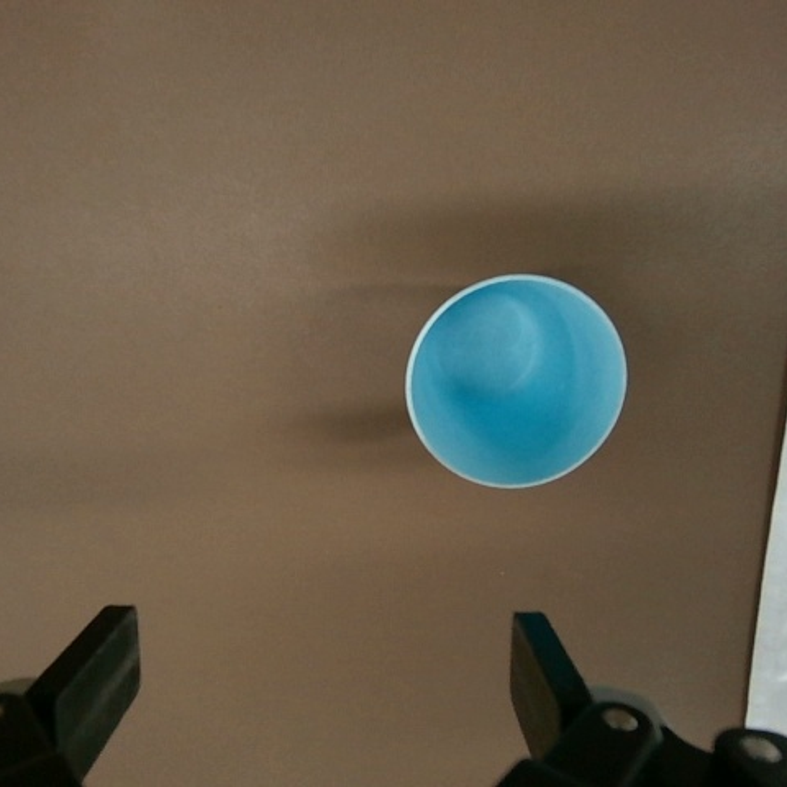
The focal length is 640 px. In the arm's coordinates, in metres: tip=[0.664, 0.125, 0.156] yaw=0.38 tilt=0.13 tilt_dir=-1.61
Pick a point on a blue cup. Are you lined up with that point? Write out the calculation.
Blue cup: pixel (515, 386)
Going straight down, the gripper lands at: (362, 458)
Offset right in the picture: about 0.075 m
Offset up in the picture: about 0.037 m
Picture right, in the arm's axes = (cos(yaw), sin(yaw)) = (cos(0.38), sin(0.38)) = (0.929, 0.371)
Picture up, in the arm's axes = (-sin(yaw), cos(yaw)) = (-0.371, 0.929)
Move = offset right * picture right + offset up * picture up = 0.075 * (0.929, 0.371) + 0.037 * (-0.371, 0.929) = (0.056, 0.062) m
Target = tip + move = (0.664, 0.125) + (0.056, 0.062) = (0.720, 0.187) m
Distance to move = sqrt(0.056^2 + 0.062^2) = 0.084 m
Lined up (within 0.02 m)? 0.084 >= 0.02, so no
